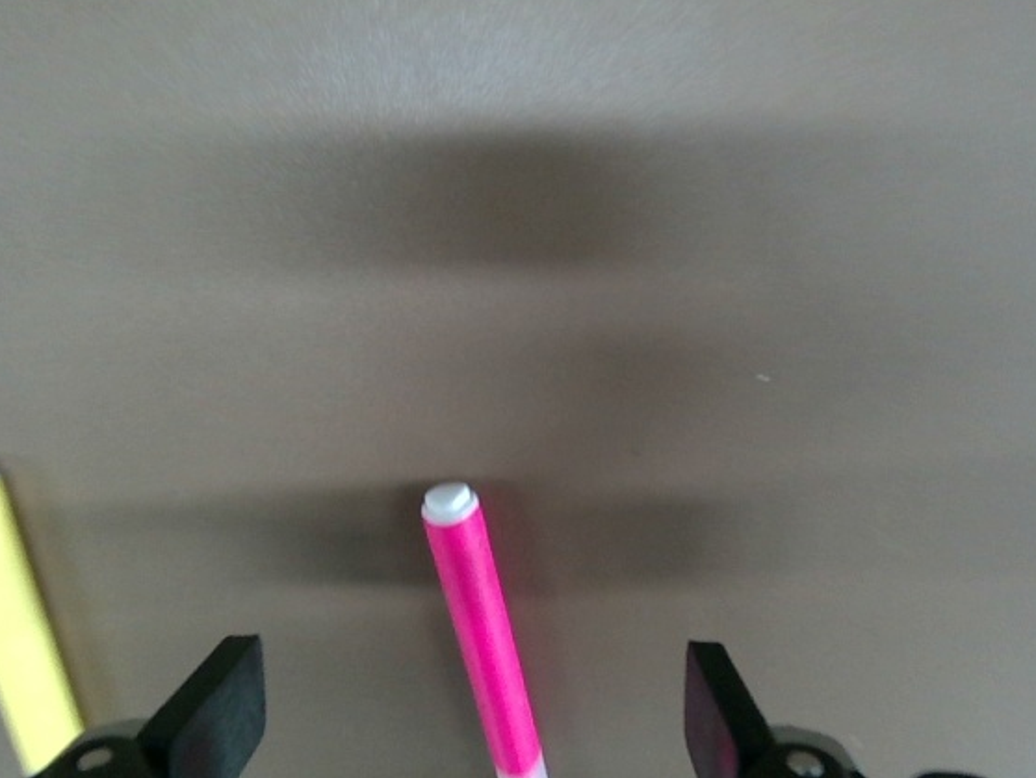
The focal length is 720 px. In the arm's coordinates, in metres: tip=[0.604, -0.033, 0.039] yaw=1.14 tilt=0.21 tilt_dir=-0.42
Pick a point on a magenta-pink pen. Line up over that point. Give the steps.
Magenta-pink pen: pixel (455, 526)
Going straight down, the gripper lands at: (486, 575)
Error right in the image: about -0.007 m
Error up in the image: about 0.015 m
Image right, in the arm's axes = (cos(yaw), sin(yaw)) = (cos(1.14), sin(1.14)) = (0.418, 0.909)
Image up, in the arm's axes = (-sin(yaw), cos(yaw)) = (-0.909, 0.418)
Move = error right * image right + error up * image up = -0.007 * (0.418, 0.909) + 0.015 * (-0.909, 0.418) = (-0.017, 0.000) m
Target = tip + move = (0.604, -0.033) + (-0.017, 0.000) = (0.587, -0.033) m
Distance to move = sqrt((-0.017)^2 + 0.000^2) = 0.017 m
Lined up already (within 0.02 m)? 0.017 < 0.02, so yes
